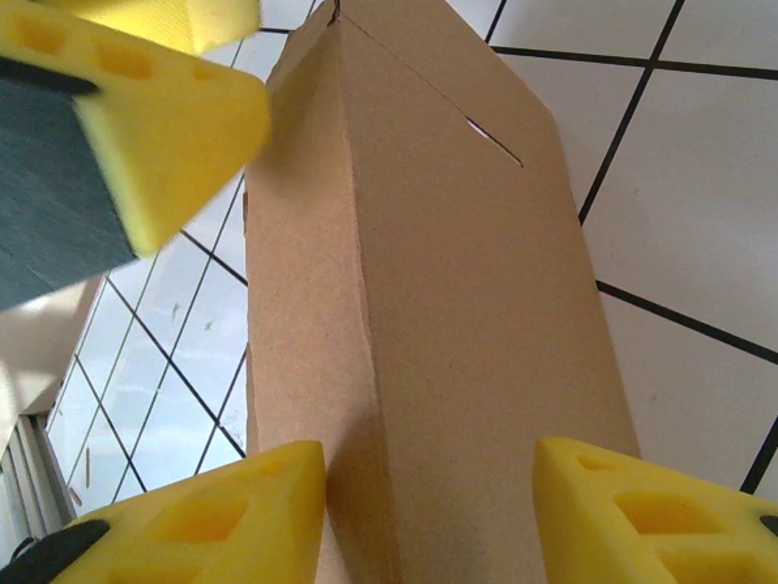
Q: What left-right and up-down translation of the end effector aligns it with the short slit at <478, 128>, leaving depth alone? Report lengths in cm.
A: 1.7 to the right and 4.0 up
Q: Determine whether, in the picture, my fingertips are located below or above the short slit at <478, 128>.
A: below
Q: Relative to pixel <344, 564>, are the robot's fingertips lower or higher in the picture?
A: higher
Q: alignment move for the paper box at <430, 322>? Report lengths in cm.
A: 0.1 to the right and 1.5 up
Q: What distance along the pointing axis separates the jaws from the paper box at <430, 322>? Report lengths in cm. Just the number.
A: 2.6
